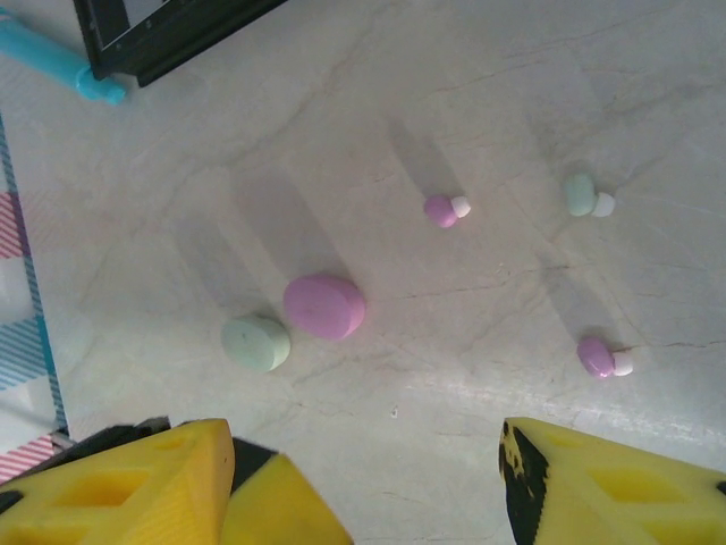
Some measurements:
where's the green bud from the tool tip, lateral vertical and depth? right: 0.114 meters / up: 0.008 meters / forward: 0.152 meters
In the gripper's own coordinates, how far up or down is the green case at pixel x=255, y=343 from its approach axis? down: 0.131 meters
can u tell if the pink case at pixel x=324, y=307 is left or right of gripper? left
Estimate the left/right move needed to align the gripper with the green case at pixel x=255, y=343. left: 0.083 meters
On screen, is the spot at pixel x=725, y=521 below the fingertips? yes
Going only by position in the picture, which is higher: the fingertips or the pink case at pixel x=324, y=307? the pink case at pixel x=324, y=307
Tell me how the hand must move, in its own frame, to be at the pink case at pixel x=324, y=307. left: 0.025 meters / down: 0.083 meters / forward: 0.196 meters
